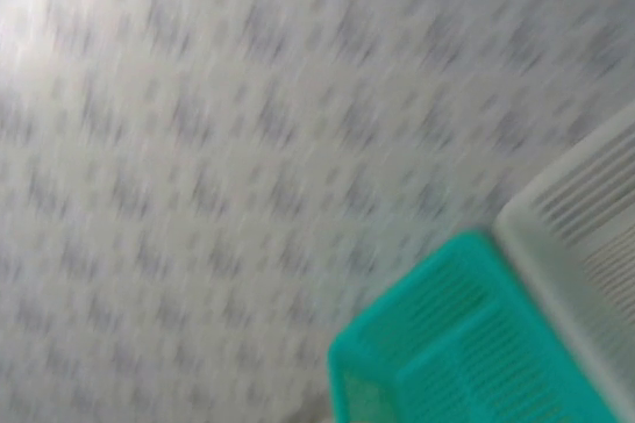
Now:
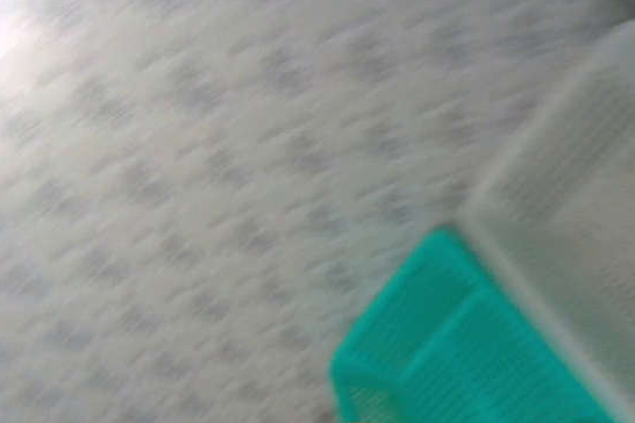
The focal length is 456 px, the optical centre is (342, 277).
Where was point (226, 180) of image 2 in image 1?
[271, 137]
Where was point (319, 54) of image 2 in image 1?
[393, 26]
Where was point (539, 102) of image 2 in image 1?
[597, 122]
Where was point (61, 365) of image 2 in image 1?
[63, 294]
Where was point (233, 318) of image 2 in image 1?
[246, 281]
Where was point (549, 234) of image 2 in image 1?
[580, 256]
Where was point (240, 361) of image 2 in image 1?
[243, 326]
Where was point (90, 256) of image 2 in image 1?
[118, 187]
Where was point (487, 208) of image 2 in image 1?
[525, 218]
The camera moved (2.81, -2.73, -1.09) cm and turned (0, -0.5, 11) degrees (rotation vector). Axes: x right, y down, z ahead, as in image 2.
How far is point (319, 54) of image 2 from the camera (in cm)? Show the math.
Same point in image 1: (393, 26)
Lens distortion: small
Corrected for the turn = (393, 26) rotated by (0, 0.5, -11) degrees = (348, 20)
Parallax in y = 20 - 54 = -34 px
Pixels from centre = 20 - 277 = -257 px
Depth = (focal length * move down - pixels from centre * move ahead) / parallax = (456 * (-2.73) - (-257) * (-1.09)) / (-34) = (-1244.88 - 280.13) / (-34) = -1525.01 / (-34) = 44.9 cm
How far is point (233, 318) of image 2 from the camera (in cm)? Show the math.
Same point in image 1: (246, 281)
Lens distortion: small
Corrected for the turn = (246, 281) rotated by (0, 0.5, -11) degrees = (253, 299)
Parallax in x = 253 - 233 = 20 px
Pixels from centre = 253 - 342 = -89 px
Depth = (focal length * move right - pixels from centre * move ahead) / parallax = (456 * 2.81 - (-89) * (-1.09)) / 20 = (1281.36 - 97.01) / 20 = 1184.35 / 20 = 59.2 cm
